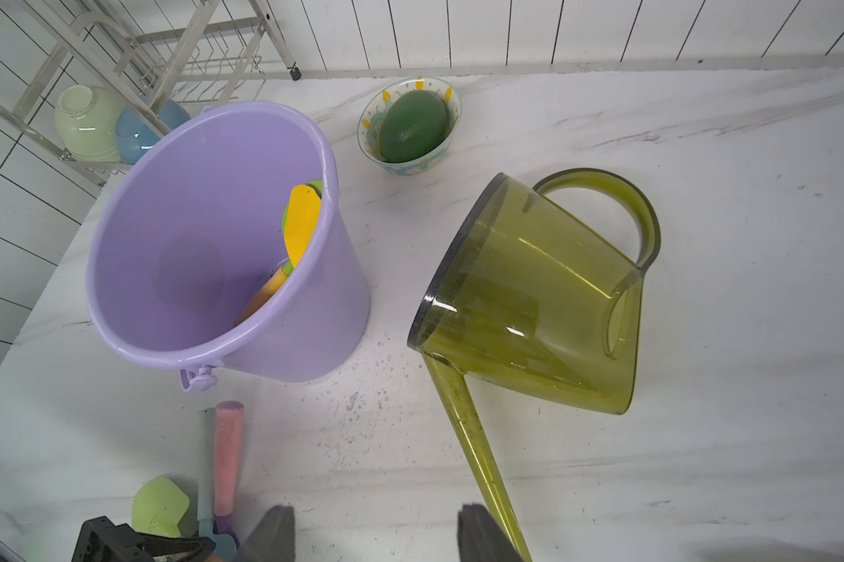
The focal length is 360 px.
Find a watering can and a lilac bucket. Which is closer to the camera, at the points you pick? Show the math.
Watering can: at (532, 293), depth ≈ 26.5 cm
Lilac bucket: at (311, 342), depth ≈ 29.5 cm
Compare the depths: 26.5 < 29.5
Closer to the camera: watering can
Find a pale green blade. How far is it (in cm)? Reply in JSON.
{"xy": [160, 506], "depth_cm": 37.0}
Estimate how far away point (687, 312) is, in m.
0.32
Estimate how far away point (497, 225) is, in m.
0.28
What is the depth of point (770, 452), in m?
0.27
